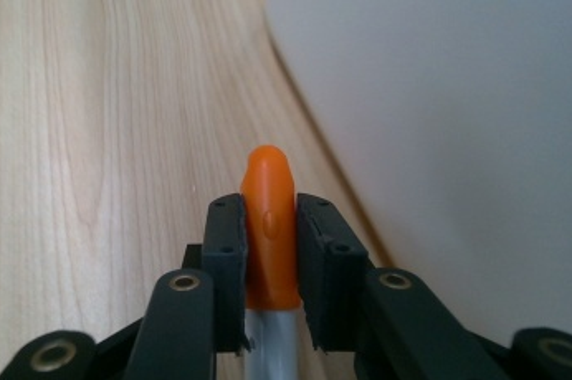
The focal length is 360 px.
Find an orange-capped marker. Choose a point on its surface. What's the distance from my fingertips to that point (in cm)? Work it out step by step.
Where the fingertips would meet: at (267, 226), depth: about 11.2 cm
Orange-capped marker: at (266, 189), depth: about 10.0 cm
Forward = object depth - fingertip depth = 10.0 - 11.2 = -1.2 cm
Right of the fingertips: about -0.1 cm
Down from the fingertips: about -1.1 cm
Straight-line distance = sqrt(forward^2 + right^2 + down^2) = sqrt((-1.2)^2 + (-0.1)^2 + (-1.1)^2) = 1.6 cm
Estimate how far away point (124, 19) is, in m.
0.160
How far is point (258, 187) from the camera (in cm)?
10.1
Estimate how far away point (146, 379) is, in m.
0.049
